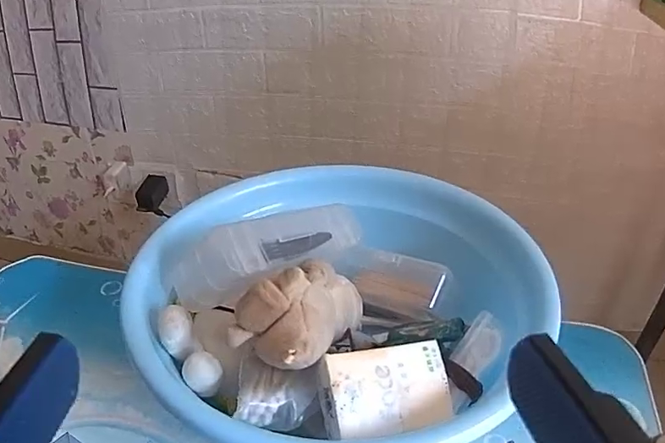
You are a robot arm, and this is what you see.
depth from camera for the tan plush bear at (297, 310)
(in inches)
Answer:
9.2
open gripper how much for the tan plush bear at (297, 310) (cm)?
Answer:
4.4
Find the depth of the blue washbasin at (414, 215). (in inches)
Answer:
15.0
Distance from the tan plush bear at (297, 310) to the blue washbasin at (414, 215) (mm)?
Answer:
175
